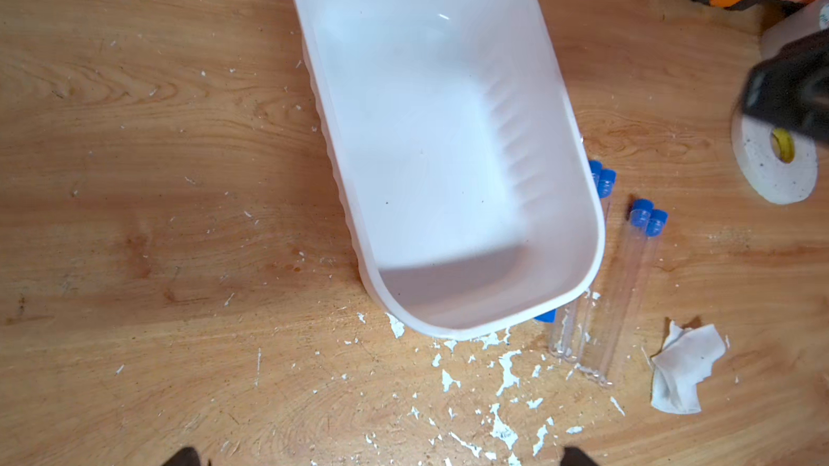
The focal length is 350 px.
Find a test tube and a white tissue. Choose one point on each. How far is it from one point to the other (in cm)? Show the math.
Test tube: pixel (606, 319), depth ≈ 29.9 cm
White tissue: pixel (694, 348), depth ≈ 31.4 cm
Gap in the image plane ≈ 9.2 cm
Depth gap = 31.4 − 29.9 = 1.5 cm
Total distance = √(gap in the image plane² + depth gap²) = √(9.2² + 1.5²) = 9.3 cm
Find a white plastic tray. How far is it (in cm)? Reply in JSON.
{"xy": [473, 212], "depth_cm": 28.0}
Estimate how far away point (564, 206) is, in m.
0.254
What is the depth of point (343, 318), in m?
0.240
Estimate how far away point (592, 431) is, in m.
0.282
